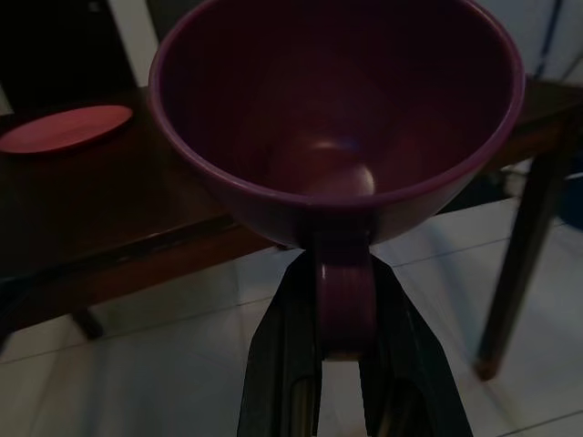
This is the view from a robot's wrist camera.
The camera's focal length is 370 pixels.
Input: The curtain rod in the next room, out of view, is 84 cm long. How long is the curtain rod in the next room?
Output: The curtain rod in the next room is 84 cm long.
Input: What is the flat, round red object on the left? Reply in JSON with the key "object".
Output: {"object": "plate"}
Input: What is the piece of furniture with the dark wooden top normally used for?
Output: Putting things on, eating or working at
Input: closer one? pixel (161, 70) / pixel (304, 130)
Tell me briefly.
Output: It's pixel (161, 70).
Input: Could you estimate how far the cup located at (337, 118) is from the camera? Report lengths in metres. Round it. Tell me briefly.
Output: About 0.16 m from the camera.
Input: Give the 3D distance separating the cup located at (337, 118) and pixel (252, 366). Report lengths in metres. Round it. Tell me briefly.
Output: 0.11 m or so.
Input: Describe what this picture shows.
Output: In a dim room with a pale tiled floor, a gripper holds a purple cup by its handle in front of a dark wooden table with a red plate on it.
